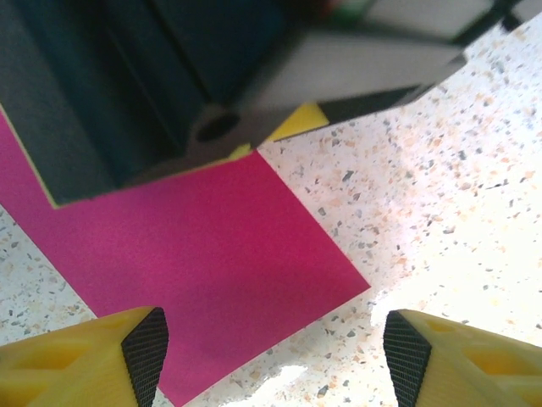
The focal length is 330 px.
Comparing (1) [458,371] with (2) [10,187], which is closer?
(1) [458,371]

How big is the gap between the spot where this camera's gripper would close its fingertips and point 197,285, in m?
0.048

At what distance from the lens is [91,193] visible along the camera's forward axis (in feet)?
0.149

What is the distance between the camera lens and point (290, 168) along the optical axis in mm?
134

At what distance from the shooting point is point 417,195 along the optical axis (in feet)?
0.440

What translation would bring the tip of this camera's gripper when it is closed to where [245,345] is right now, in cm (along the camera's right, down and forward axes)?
(-1.1, 2.2, 3.6)

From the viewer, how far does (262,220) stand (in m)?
0.132

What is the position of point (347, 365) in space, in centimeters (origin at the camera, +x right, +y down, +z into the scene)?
(3.0, 6.5, 13.0)

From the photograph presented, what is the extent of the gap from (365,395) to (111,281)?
0.110 metres

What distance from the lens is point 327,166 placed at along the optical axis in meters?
0.134

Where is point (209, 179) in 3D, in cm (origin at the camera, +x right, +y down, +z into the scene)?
(-2.5, -1.0, 13.3)

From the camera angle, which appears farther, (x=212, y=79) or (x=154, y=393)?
(x=154, y=393)

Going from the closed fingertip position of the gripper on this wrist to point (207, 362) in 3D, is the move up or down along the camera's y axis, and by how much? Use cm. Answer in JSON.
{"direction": "down", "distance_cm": 2.8}

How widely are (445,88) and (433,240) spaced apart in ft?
0.208

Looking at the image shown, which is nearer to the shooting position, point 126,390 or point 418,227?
point 126,390

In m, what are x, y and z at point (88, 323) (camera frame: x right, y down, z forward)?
(-0.044, 0.029, 0.078)

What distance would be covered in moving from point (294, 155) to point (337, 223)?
0.032 meters

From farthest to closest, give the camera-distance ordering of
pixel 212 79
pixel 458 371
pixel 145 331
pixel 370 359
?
pixel 370 359 → pixel 145 331 → pixel 458 371 → pixel 212 79

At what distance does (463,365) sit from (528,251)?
10.1cm

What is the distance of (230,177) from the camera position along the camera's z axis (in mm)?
133

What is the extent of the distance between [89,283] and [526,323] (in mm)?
176

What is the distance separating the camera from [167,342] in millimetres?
101

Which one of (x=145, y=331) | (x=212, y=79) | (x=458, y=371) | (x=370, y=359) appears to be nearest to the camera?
(x=212, y=79)

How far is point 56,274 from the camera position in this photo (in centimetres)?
13.0

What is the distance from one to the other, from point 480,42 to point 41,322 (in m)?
0.214

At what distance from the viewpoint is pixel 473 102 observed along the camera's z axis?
13.7cm

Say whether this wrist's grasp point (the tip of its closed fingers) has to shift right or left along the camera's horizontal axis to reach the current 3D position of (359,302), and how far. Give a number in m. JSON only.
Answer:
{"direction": "right", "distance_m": 0.034}
